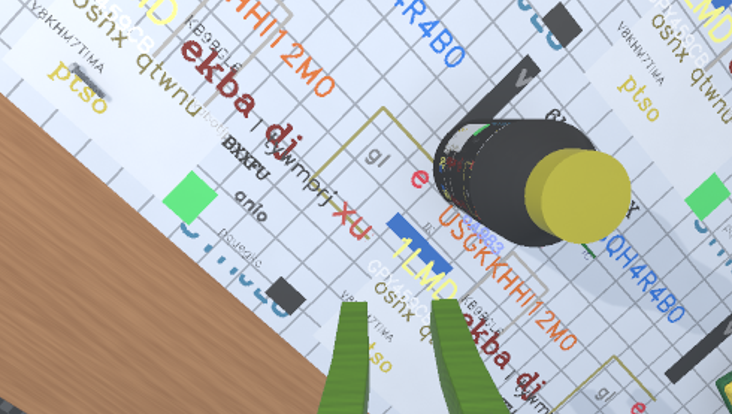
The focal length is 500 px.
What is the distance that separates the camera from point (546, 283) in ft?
0.926

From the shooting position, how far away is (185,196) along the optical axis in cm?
25.5

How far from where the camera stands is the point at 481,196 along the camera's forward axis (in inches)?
7.48

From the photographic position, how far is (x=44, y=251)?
25.3cm

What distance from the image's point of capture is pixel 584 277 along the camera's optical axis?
0.284 meters

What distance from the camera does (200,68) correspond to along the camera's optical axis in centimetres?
24.6

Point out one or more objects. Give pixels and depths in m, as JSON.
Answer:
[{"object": "bottle", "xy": [532, 181], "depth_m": 0.167}, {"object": "bolt", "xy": [85, 79], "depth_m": 0.238}]

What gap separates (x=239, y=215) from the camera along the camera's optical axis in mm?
259

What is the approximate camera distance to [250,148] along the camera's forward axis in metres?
0.254

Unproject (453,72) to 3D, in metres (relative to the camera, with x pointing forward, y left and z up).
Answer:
(0.258, -0.045, 0.067)

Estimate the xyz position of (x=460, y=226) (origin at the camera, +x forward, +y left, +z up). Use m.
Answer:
(0.272, -0.052, -0.011)
